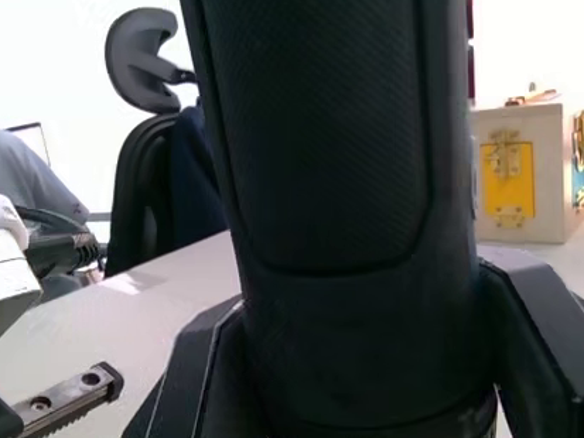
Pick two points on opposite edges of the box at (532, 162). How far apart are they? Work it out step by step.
Real span ≈ 12.7 cm
Edges: (532, 103), (532, 242)
Apparent span = 242 − 103 = 139 px
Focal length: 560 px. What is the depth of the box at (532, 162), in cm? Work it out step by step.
Distance from the camera = focal length × real span ÷ apparent span = 560 × 12.7 ÷ 139 = 51.2 cm
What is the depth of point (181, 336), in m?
0.083
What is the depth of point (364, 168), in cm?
6.3
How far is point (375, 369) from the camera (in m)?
0.074
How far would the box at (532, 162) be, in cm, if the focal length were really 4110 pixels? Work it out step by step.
Distance from the camera = focal length × real span ÷ apparent span = 4110 × 12.7 ÷ 139 = 375.5 cm
